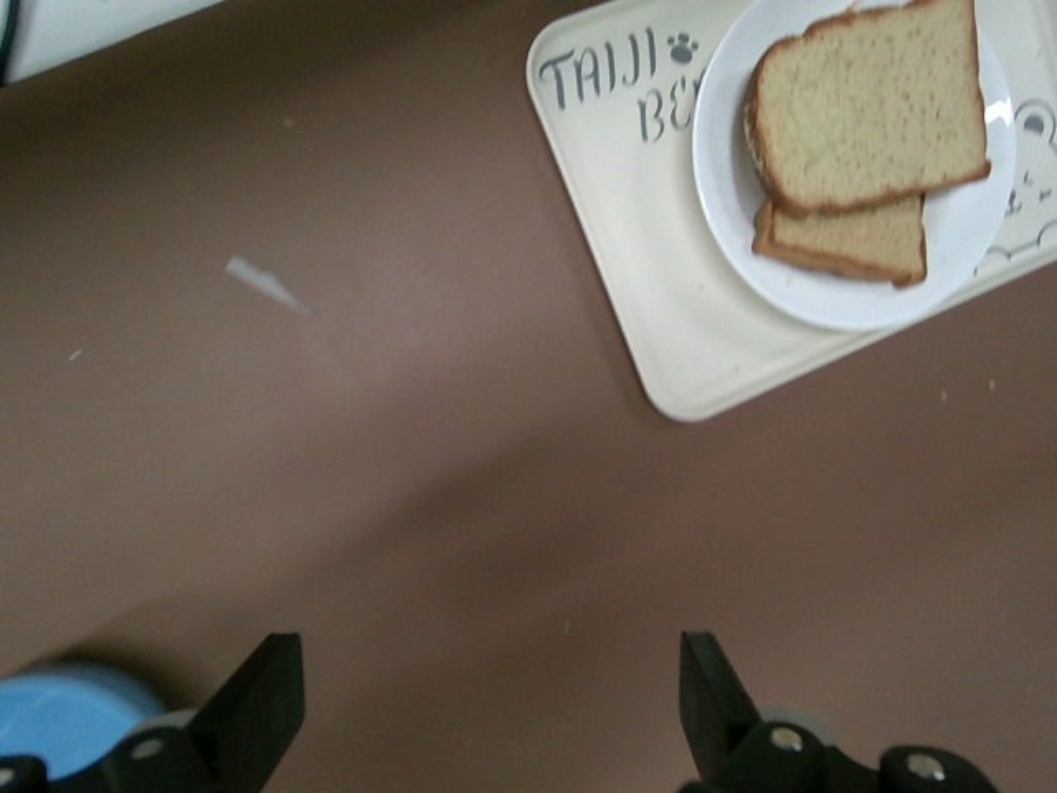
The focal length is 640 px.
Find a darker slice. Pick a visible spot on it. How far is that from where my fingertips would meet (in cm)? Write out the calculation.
Where the fingertips would meet: at (493, 645), depth ≈ 16.4 cm
Darker slice: at (851, 240), depth ≈ 40.8 cm
Forward = object depth - fingertip depth = 40.8 - 16.4 = 24.4 cm
Right of the fingertips ≈ 21.4 cm
Down from the fingertips ≈ -16.7 cm
Distance = √(forward² + right² + down²) = √(24.4² + 21.4² + (-16.7)²) = 36.5 cm
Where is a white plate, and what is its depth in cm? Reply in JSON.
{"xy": [727, 180], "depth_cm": 42.1}
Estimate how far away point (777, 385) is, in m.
0.446
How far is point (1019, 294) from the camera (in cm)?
46.9
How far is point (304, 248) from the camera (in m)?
0.390
